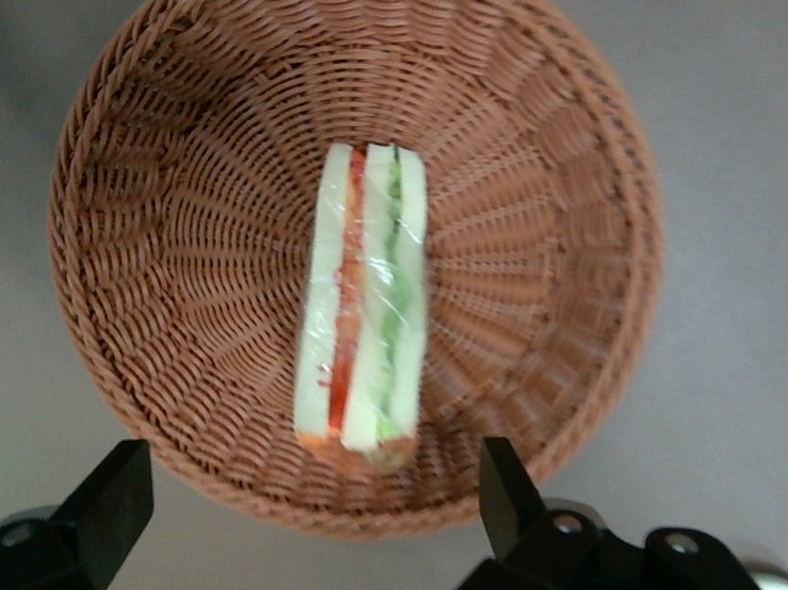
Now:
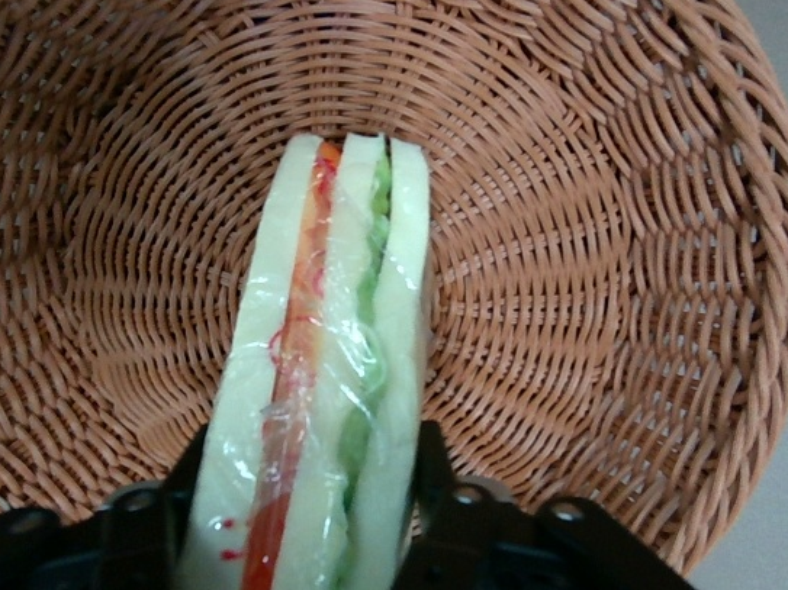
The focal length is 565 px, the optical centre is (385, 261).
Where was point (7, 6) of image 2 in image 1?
[136, 68]
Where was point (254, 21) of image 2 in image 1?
[292, 65]
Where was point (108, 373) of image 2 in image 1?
[193, 314]
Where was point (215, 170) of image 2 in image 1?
[267, 169]
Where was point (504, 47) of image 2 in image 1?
[465, 80]
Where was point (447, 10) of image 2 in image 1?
[425, 56]
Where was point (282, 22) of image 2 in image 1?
[311, 66]
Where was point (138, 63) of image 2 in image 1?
[213, 96]
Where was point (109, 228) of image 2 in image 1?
[194, 211]
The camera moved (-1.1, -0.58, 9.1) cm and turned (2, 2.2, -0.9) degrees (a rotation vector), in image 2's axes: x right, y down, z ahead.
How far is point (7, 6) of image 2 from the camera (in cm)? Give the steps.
Match in image 1: (136, 68)
Lens distortion: small
Corrected for the turn = (136, 68) rotated by (-2, -2.2, 0.9) degrees = (116, 83)
Shift in x = 116 − 7 = 109 px
Pixels from centre = 116 − 385 = -269 px
Depth = (focal length × move right − pixels from centre × move ahead) ÷ shift = (565 × (-1.1) − (-269) × 9.1) ÷ 109 = (-621.5 − (-2447.9)) ÷ 109 = 1826.4 ÷ 109 = 16.8 cm
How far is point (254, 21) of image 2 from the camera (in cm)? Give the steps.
Match in image 1: (292, 65)
Lens distortion: small
Corrected for the turn = (292, 65) rotated by (-2, -2.2, 0.9) degrees = (274, 84)
Shift in y = 84 − 21 = 63 px
Pixels from centre = 84 − 261 = -177 px
Depth = (focal length × move down − pixels from centre × move ahead) ÷ shift = (565 × (-0.58) − (-177) × 9.1) ÷ 63 = (-327.7 − (-1610.7)) ÷ 63 = 1283 ÷ 63 = 20.4 cm
